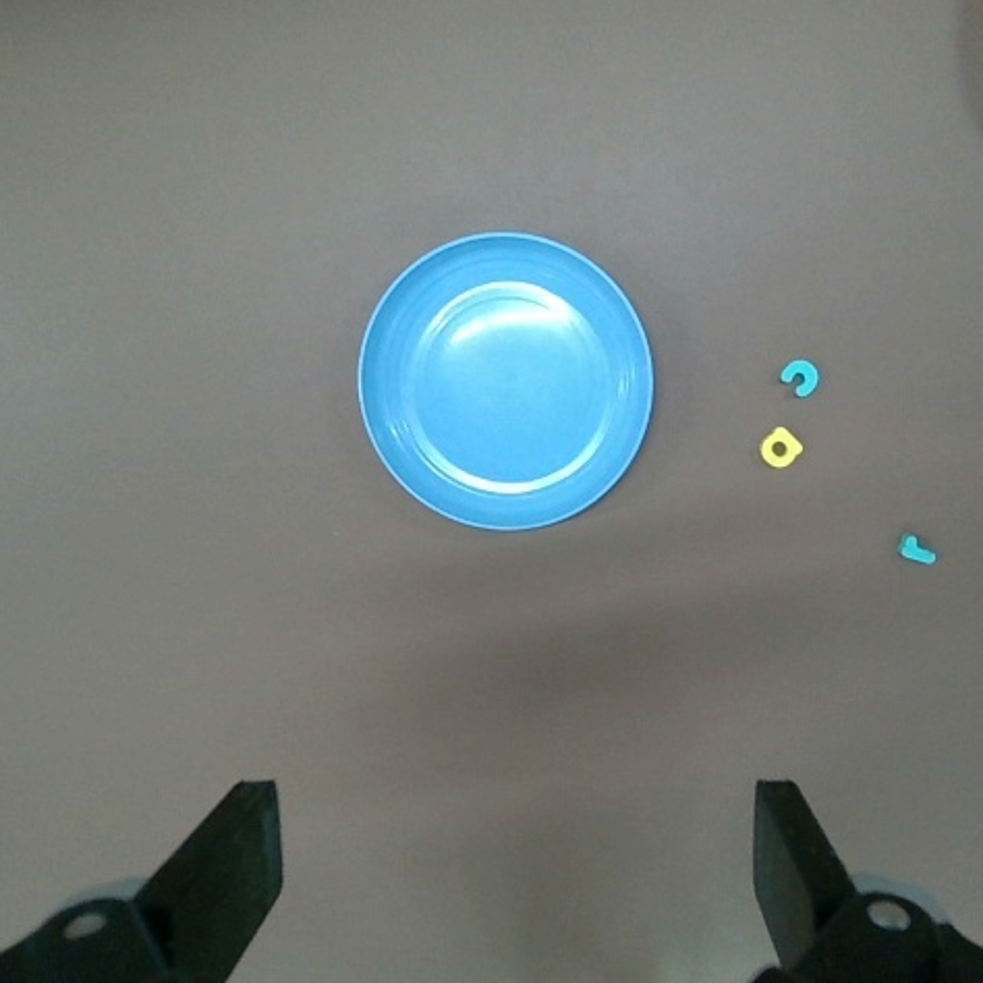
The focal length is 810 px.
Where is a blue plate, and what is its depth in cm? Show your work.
Pixel: (507, 355)
Endpoints: (401, 276), (611, 486)
Apparent size = √((611 - 401)² + (486 - 276)²) = 297 px
Real size ≈ 19.8 cm
Distance from the camera = focal length · real size / apparent size = 810 · 19.8 / 297 = 54.0 cm
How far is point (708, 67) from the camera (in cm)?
52.4
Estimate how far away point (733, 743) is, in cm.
60.7
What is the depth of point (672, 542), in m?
0.580
